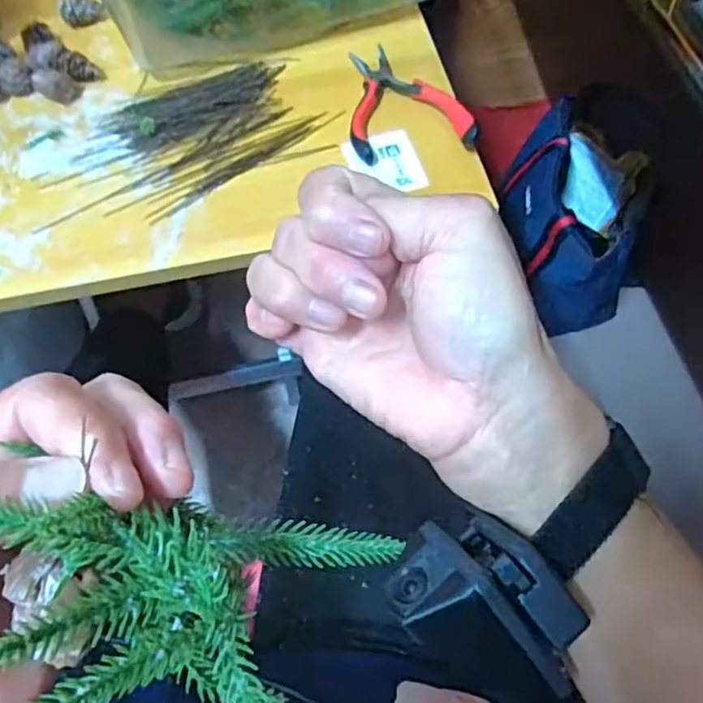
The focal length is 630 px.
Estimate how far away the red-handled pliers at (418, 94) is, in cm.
48.2
